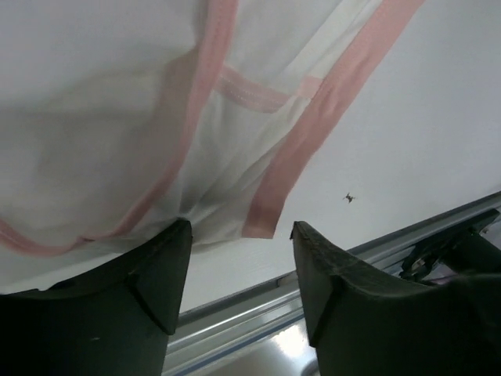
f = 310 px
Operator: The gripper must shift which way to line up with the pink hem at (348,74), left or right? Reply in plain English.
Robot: The pink hem at (348,74) lies to the gripper's right.
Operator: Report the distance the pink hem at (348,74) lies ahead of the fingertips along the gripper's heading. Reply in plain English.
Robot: Measured along the approach axis, the fingertips are short of the pink hem at (348,74) by 0.049 m.
